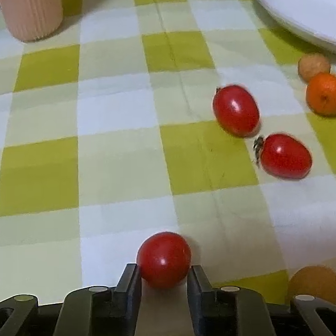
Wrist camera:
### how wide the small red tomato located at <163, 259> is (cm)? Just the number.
2.5

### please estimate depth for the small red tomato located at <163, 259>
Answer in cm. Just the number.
15.0

